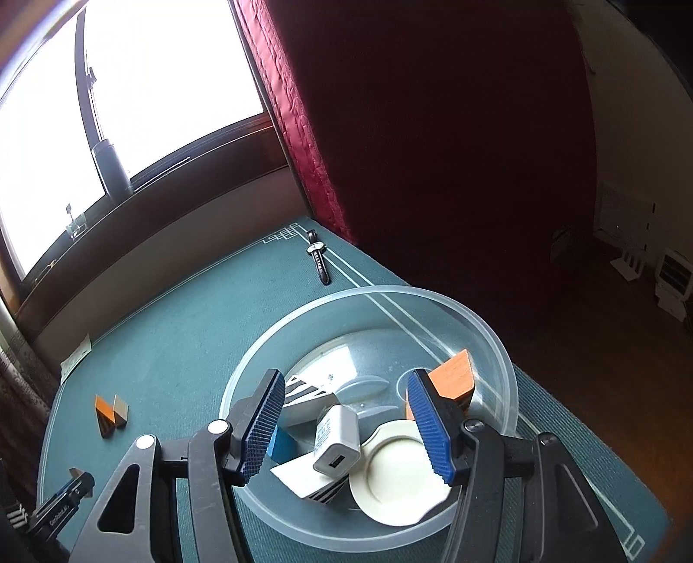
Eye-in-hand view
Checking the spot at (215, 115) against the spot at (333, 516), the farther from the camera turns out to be the spot at (215, 115).
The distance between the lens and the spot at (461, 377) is 14.6 cm.
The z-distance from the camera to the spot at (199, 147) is 50.5 cm.
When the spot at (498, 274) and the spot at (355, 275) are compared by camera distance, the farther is the spot at (498, 274).
